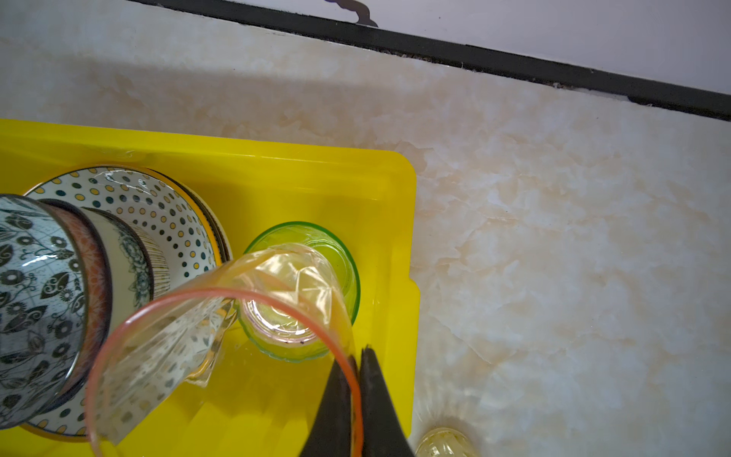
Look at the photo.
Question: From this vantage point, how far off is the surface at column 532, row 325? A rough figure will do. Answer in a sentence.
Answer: The estimated depth of the surface at column 532, row 325 from the camera is 247 millimeters.

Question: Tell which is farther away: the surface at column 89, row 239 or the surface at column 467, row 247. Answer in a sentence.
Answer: Measured from the camera, the farther of the surface at column 89, row 239 and the surface at column 467, row 247 is the surface at column 467, row 247.

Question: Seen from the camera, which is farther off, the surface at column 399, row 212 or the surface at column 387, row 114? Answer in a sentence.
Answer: Measured from the camera, the farther of the surface at column 399, row 212 and the surface at column 387, row 114 is the surface at column 387, row 114.

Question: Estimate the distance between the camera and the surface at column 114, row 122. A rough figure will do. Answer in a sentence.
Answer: The surface at column 114, row 122 has a depth from the camera of 286 millimeters.

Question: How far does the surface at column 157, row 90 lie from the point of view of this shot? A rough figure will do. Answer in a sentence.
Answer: Relative to the camera, the surface at column 157, row 90 sits at a depth of 287 millimeters.

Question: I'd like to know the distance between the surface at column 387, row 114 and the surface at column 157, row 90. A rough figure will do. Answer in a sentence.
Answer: Taking depth into account, the surface at column 387, row 114 and the surface at column 157, row 90 are 257 millimeters apart.

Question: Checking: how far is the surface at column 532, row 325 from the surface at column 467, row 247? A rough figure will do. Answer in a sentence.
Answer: The real-world distance between the surface at column 532, row 325 and the surface at column 467, row 247 is approximately 91 millimeters.

